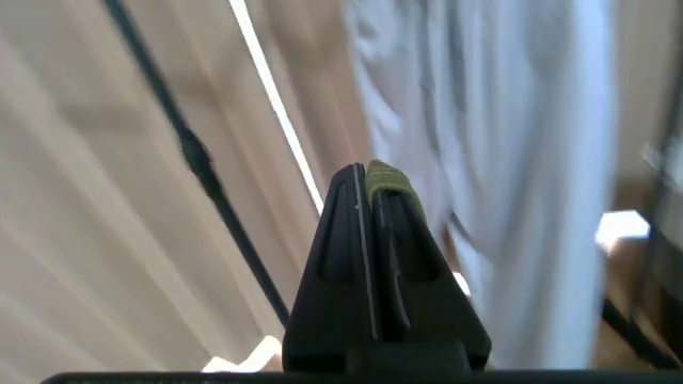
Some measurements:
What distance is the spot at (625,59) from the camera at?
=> Roughly 0.742 m.
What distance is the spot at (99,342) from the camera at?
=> Roughly 0.908 m.
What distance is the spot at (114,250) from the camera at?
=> Roughly 0.778 m.
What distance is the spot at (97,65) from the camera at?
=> Roughly 0.584 m.
